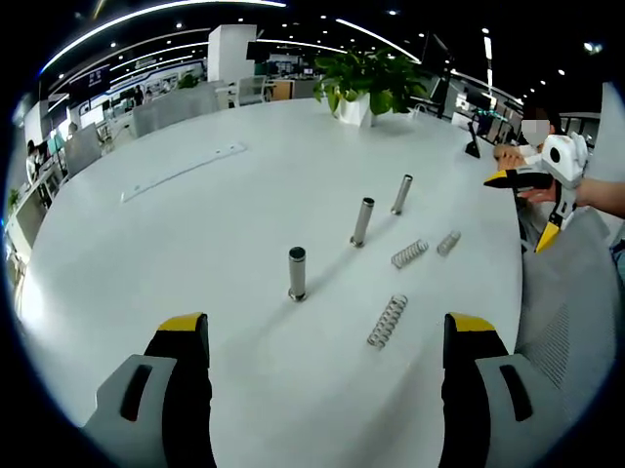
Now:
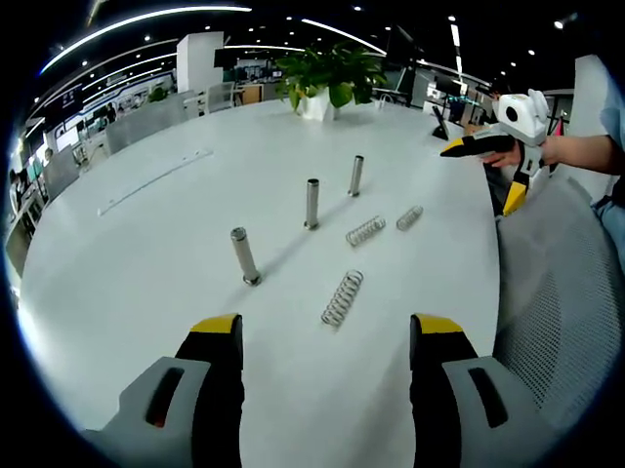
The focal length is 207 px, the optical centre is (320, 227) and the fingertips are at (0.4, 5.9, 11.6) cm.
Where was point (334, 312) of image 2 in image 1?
[380, 335]
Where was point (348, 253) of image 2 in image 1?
[392, 274]
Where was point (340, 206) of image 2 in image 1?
[383, 223]
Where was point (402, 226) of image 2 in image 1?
[443, 251]
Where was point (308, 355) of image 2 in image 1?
[353, 374]
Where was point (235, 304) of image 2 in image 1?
[281, 319]
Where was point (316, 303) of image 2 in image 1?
[362, 325]
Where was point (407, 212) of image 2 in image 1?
[447, 236]
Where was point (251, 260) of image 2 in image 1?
[303, 279]
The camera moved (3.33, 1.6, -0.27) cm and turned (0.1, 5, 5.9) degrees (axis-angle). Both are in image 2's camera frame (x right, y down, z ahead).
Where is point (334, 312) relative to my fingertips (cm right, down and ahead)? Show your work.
Match in image 1: (380, 335)
Lens distortion: too large to triangulate
Estimated depth ≈ 15.9 cm
Right of the camera ≈ 1.1 cm
Down from the camera ≈ 6.9 cm
From the fingertips = (right, down, depth) - fingertips = (1.1, 6.9, 15.9) - (0.4, 5.9, 11.6) = (0.7, 1.0, 4.3) cm
Would the fingertips close on that exact spot? no
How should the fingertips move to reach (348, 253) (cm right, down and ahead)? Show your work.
Match in image 1: (392, 274)
Lens distortion: too large to triangulate
Estimated depth ≈ 21.0 cm
Right of the camera = (x - centre x) × depth / focal length = (348 - 320) × 21.0 / 207 = 2.8 cm
Down from the camera = (y - centre y) × depth / focal length = (253 - 227) × 21.0 / 207 = 2.6 cm
From the fingertips = (right, down, depth) - fingertips = (2.8, 2.6, 21.0) - (0.4, 5.9, 11.6) = (2.4, -3.3, 9.4) cm
Would the fingertips close on that exact spot? no
